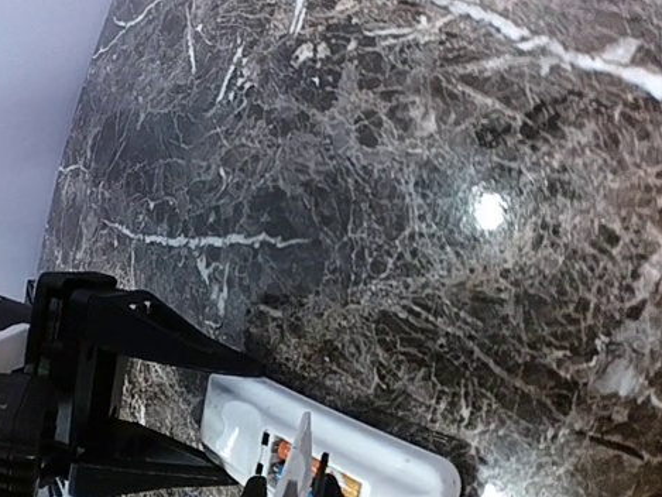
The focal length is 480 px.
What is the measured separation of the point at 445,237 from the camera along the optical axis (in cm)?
16.3

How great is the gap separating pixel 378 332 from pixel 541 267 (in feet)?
0.215

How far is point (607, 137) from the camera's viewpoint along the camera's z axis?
4.95 inches

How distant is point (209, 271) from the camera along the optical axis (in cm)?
26.3

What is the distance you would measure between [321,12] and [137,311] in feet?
0.561

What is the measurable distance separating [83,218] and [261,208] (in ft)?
1.023

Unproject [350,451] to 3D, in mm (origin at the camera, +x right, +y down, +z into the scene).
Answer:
(7, 68, 153)

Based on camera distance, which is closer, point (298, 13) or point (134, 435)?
point (134, 435)

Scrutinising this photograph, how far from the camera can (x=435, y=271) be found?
16.3cm

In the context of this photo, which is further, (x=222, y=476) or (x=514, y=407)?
(x=222, y=476)

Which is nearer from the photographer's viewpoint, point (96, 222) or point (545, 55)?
point (545, 55)

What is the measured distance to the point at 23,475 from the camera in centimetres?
10.2

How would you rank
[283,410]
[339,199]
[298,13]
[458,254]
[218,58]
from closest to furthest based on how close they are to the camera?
[458,254] < [283,410] < [339,199] < [298,13] < [218,58]

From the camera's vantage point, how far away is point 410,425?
0.159 m

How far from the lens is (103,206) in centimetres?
41.4

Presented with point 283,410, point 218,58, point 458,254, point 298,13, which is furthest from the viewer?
point 218,58

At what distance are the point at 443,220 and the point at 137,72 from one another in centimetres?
36.8

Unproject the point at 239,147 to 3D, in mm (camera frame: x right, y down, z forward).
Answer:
(-51, -56, 261)

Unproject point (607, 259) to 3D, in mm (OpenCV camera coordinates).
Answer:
(79, 3, 122)

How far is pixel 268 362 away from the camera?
8.52 inches

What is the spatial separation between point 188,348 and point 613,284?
0.159m

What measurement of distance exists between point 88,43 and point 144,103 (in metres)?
0.327

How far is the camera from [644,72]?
11.8cm
